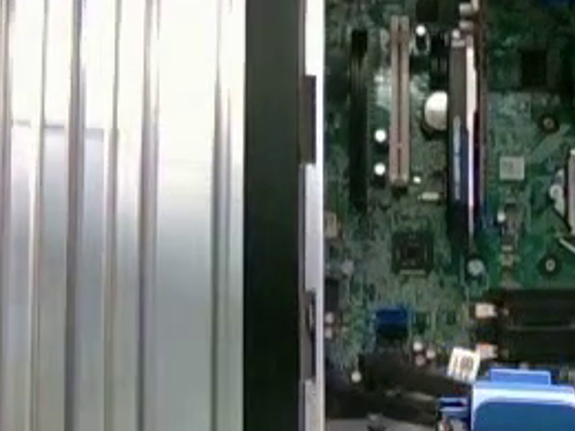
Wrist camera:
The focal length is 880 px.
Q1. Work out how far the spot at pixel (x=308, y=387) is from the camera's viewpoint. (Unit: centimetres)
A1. about 29.9 centimetres

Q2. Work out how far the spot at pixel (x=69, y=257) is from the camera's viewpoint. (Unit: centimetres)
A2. about 50.2 centimetres

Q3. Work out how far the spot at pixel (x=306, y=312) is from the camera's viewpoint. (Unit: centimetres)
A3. about 30.5 centimetres

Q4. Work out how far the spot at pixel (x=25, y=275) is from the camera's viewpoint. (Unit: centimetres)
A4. about 50.4 centimetres

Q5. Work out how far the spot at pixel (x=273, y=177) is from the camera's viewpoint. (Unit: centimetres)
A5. about 31.1 centimetres

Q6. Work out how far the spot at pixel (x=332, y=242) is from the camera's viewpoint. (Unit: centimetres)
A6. about 45.8 centimetres

